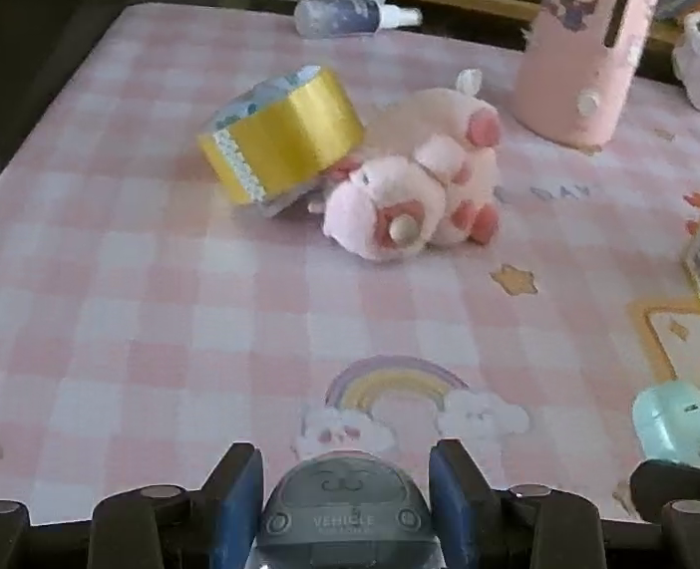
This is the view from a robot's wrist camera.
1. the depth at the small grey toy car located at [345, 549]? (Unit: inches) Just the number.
4.5
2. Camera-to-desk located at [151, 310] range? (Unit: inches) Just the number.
13.3
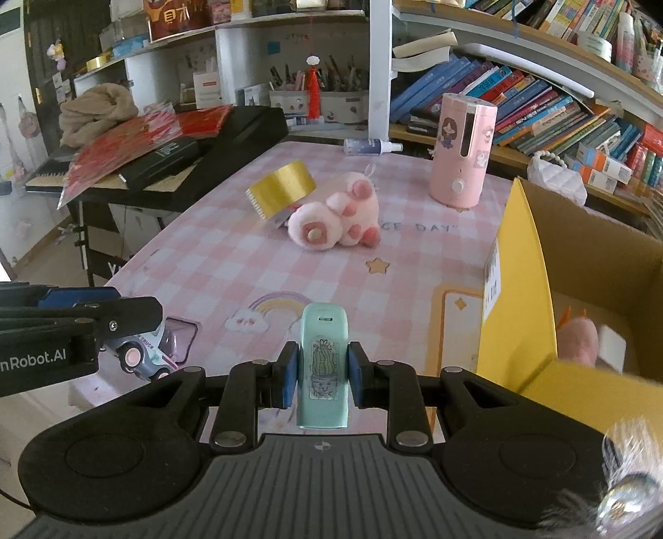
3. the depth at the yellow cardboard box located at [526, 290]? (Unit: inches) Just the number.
6.5
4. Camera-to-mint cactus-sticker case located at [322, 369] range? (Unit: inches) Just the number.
4.8
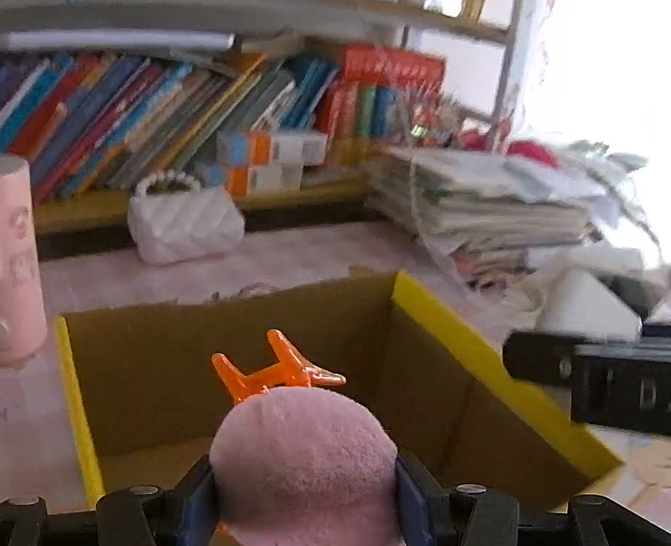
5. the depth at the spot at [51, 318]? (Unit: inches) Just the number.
18.8
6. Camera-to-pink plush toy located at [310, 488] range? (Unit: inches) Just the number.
4.4
